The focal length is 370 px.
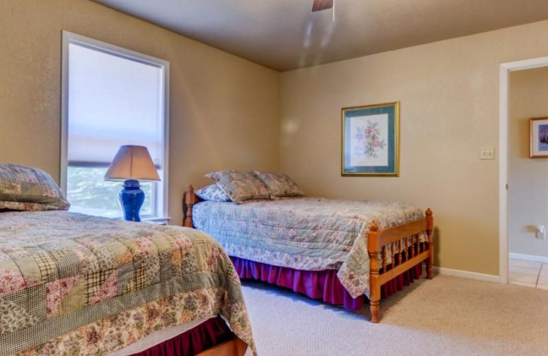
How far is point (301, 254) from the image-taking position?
279 centimetres

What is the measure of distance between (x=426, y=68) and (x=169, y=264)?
3407 millimetres

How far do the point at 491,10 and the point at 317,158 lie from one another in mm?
2287

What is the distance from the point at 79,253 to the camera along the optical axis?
1.06m

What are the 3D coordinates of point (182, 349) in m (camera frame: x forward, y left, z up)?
(1.31, 0.32, -0.60)

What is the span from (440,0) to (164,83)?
2406 millimetres

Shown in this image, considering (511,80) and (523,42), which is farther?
(511,80)

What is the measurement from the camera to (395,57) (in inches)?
153

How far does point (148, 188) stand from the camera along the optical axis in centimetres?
338

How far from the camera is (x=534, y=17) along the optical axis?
9.89 ft

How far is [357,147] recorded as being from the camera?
417 centimetres

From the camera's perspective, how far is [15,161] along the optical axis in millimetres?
2489

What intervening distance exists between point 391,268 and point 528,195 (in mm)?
2656

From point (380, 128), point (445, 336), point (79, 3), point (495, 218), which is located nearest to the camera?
point (445, 336)

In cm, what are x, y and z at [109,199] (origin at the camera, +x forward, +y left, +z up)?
(304, 134, -17)

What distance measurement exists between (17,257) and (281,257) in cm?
211

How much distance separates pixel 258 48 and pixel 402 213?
7.40 feet

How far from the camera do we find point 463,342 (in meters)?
2.13

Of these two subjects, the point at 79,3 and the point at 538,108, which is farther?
the point at 538,108

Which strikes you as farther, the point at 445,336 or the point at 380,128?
the point at 380,128

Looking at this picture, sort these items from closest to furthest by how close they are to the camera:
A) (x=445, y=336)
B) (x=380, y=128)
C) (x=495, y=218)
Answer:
(x=445, y=336), (x=495, y=218), (x=380, y=128)

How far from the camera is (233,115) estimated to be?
13.7 feet

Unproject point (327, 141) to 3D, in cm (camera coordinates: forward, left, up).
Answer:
(440, -65, 44)
